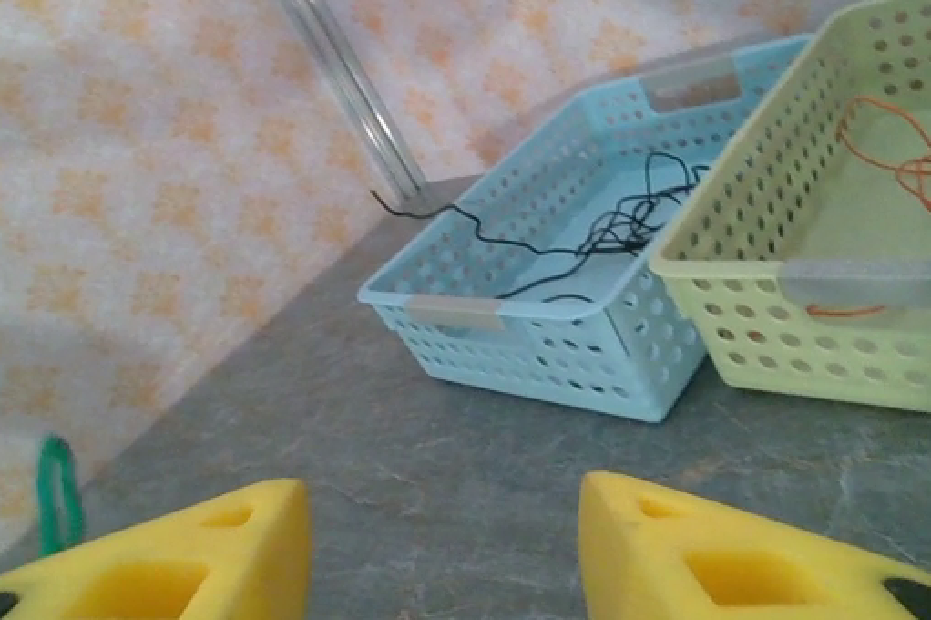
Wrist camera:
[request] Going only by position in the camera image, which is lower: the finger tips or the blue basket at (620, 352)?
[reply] The finger tips.
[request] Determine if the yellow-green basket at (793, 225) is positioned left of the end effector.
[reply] No.
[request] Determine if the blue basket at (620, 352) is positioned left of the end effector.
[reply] No.
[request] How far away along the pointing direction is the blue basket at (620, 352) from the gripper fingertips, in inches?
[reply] 8.1 inches.
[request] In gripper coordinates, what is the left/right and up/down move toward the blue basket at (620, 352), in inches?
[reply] Right: 3.3 inches and down: 4.7 inches.
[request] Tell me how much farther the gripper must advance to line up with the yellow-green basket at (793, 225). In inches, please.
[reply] 11.8 inches.
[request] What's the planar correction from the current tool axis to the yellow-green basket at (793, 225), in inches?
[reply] Right: 8.0 inches and down: 3.9 inches.
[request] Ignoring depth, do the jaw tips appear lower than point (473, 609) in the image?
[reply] No.
